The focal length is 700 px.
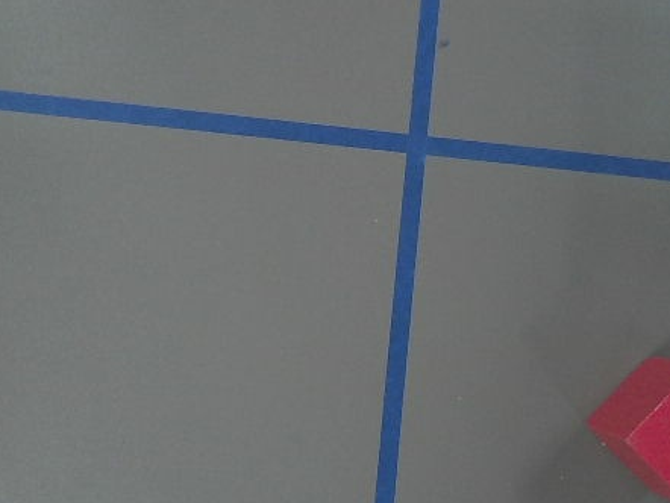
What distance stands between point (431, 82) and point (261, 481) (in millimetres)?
227

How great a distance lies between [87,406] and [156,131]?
147 millimetres

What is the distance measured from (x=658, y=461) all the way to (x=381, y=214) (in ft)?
0.585

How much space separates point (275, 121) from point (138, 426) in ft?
0.567

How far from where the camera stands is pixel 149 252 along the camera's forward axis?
36.7cm

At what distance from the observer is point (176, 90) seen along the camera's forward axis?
14.68 inches

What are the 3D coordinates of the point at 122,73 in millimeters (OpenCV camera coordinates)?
(-111, -93, 373)

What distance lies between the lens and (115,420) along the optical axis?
36.1cm

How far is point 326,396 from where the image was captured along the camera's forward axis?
363 millimetres

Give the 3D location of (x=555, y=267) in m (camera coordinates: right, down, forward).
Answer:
(0.117, 0.008, 0.370)

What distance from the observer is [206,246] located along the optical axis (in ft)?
1.206

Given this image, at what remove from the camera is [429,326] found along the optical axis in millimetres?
367

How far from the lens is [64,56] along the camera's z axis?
373mm

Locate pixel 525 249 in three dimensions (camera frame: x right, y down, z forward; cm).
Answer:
(10.1, -0.1, 37.0)

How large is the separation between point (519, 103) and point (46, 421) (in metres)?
0.297

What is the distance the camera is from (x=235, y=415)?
36.2 centimetres

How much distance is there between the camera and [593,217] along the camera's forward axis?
37.2 cm
